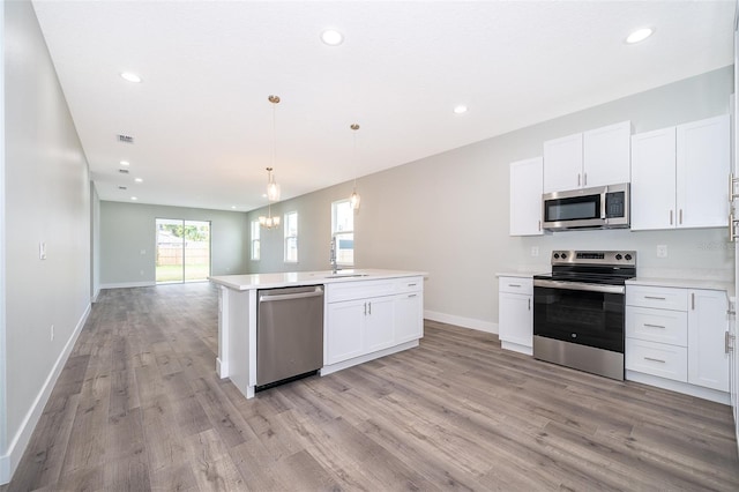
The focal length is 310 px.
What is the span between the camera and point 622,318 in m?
2.72

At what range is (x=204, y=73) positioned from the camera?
2.75 m

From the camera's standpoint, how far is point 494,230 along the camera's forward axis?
13.9ft

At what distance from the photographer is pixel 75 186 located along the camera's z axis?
4.02m

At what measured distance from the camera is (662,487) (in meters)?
1.53

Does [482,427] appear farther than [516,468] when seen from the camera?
Yes

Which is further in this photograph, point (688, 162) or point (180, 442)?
point (688, 162)

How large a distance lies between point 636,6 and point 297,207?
7.72 m

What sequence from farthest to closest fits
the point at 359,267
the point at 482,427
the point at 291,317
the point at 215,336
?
the point at 359,267
the point at 215,336
the point at 291,317
the point at 482,427

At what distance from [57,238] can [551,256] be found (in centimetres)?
507

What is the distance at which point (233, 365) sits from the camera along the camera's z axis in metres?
2.71

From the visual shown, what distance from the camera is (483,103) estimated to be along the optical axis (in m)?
3.31

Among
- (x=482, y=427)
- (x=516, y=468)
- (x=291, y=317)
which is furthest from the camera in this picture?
(x=291, y=317)

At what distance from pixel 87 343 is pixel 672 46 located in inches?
261

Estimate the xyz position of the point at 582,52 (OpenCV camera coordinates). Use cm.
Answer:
(169, -153, 246)

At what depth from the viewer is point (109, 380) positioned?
9.09ft

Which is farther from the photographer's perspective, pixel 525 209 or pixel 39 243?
pixel 525 209

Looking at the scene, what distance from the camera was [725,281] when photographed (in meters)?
2.62

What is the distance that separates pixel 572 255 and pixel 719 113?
1.69 m

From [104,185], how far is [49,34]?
6365 millimetres

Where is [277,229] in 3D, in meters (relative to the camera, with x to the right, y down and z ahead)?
(-2.90, -0.53, 9.83)

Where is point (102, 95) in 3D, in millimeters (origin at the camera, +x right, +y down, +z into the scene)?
(-2707, -1526, 3152)

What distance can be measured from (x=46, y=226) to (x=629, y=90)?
5324mm
